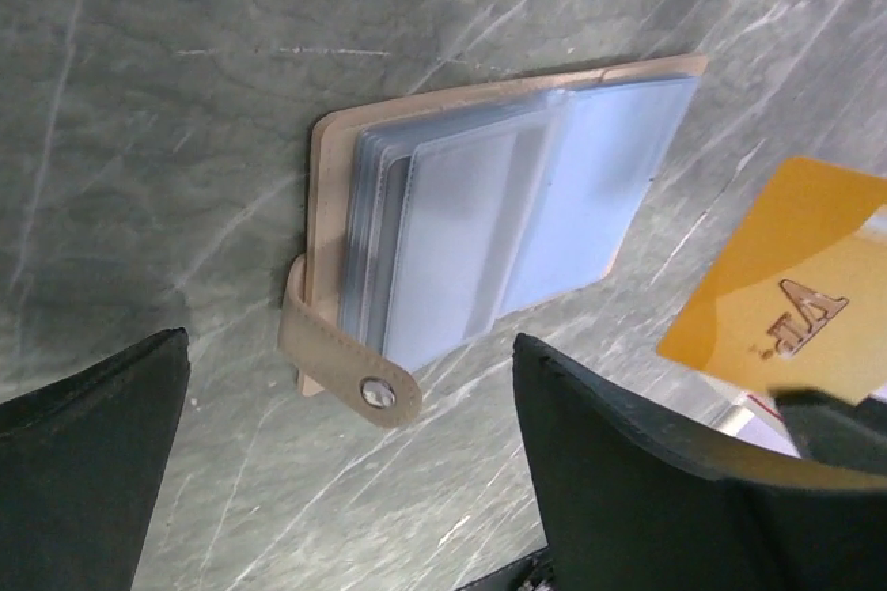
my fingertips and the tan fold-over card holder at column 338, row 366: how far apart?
0.6 cm
